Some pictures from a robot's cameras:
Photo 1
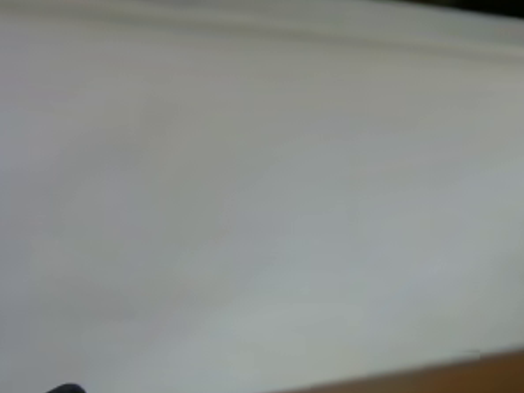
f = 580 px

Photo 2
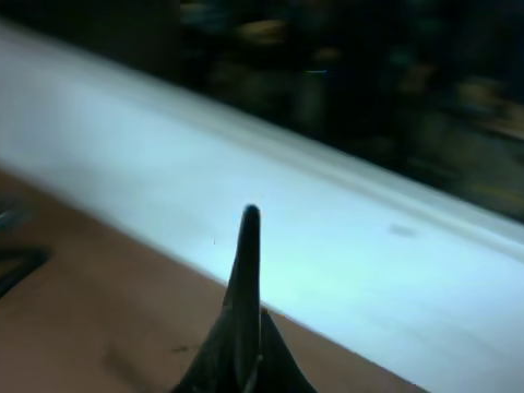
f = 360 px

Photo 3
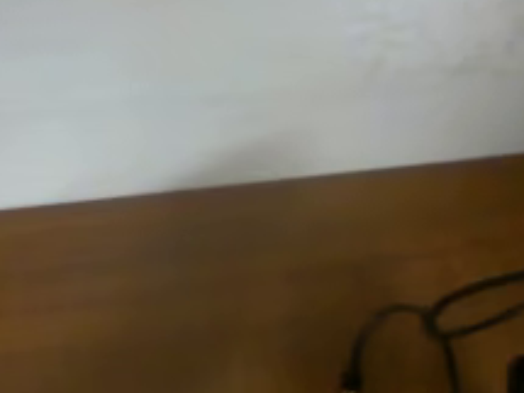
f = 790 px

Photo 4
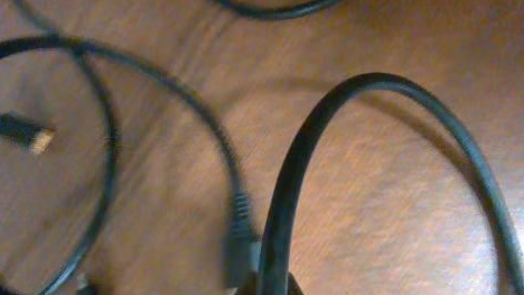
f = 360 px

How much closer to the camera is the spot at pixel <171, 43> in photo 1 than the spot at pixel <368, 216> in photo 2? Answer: 19 cm
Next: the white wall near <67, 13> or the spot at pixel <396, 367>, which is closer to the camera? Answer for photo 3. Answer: The white wall near <67, 13>
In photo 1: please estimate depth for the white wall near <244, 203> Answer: 48 cm
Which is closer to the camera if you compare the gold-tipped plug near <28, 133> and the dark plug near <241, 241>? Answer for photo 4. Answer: The dark plug
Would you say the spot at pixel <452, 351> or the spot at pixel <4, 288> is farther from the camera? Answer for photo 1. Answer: The spot at pixel <452, 351>
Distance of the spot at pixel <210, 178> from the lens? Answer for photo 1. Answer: 46 cm
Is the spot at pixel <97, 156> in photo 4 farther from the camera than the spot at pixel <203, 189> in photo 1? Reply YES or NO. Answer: NO
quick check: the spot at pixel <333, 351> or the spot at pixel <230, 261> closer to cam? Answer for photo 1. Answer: The spot at pixel <230, 261>
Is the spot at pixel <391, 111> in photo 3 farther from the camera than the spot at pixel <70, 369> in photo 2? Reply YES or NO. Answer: YES
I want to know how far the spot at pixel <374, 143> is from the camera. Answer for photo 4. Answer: 17 cm
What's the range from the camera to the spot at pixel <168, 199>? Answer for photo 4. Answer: 20 cm
